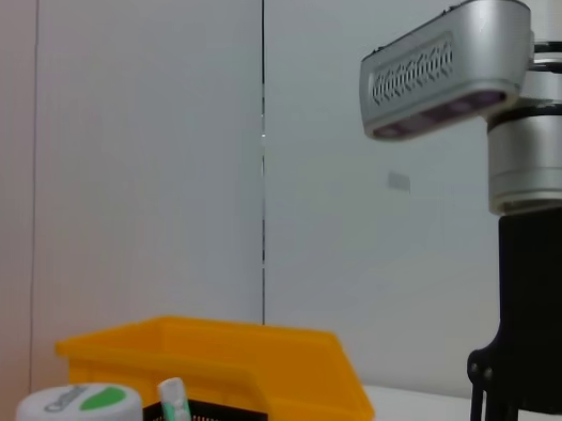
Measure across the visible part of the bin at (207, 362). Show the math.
True size ≈ 22.5 cm
Edges: (68, 369), (353, 369)
Size in pixels = 353 - 68 = 285 px
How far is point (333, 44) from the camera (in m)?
0.878
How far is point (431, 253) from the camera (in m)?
0.813
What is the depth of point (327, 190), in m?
0.873
